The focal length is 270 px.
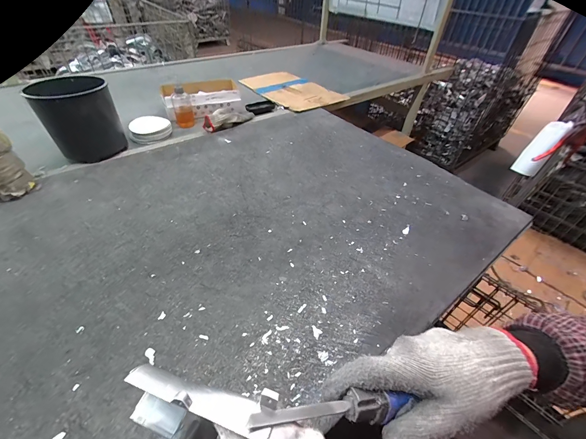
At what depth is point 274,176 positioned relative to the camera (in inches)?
28.43

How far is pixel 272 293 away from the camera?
46.6 centimetres

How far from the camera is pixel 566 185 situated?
1.47 m

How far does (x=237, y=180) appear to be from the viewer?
70.5 cm

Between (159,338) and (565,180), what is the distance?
2009mm

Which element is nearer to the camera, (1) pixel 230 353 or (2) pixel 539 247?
(1) pixel 230 353

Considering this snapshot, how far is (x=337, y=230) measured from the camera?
0.58m

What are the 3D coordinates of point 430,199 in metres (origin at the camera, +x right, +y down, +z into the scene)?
(0.344, -0.050, 0.682)

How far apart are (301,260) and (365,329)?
165mm

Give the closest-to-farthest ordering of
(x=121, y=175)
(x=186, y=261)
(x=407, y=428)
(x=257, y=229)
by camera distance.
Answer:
(x=407, y=428) → (x=186, y=261) → (x=257, y=229) → (x=121, y=175)

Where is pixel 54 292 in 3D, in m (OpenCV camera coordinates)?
(-0.393, 0.120, 0.449)

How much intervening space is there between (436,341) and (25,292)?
609 millimetres

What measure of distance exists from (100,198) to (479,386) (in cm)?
74.9

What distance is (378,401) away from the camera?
0.790 ft

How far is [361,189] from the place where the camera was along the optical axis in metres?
0.70

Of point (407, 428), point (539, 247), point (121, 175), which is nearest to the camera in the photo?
point (407, 428)

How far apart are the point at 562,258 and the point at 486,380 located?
1.72 metres

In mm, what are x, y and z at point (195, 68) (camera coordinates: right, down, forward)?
(-480, -747, 1346)

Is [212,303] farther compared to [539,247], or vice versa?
[539,247]

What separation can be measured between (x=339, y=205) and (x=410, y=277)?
22.7 cm

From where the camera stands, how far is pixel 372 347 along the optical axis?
1.336 ft

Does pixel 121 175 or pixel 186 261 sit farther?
pixel 121 175

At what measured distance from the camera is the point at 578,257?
4.771ft
